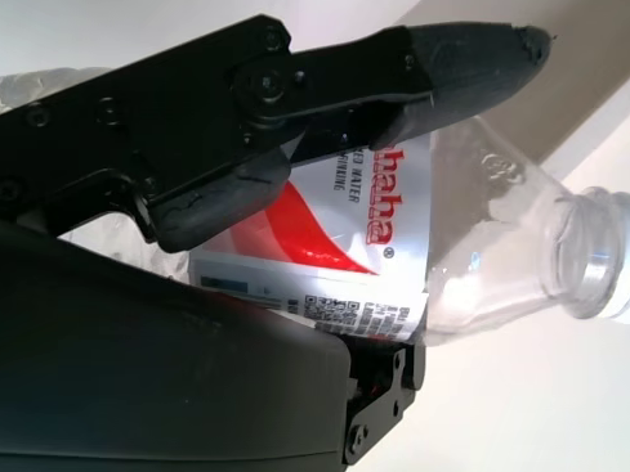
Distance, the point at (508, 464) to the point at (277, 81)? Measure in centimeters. 73.7 centimeters.
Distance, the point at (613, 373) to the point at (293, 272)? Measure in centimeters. 70.2 centimeters.
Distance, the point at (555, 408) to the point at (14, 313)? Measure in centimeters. 74.5 centimeters.
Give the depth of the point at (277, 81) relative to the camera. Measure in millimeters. 75 millimeters.
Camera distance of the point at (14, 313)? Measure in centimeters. 5.1 centimeters.
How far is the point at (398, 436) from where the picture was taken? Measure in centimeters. 70.7 centimeters.
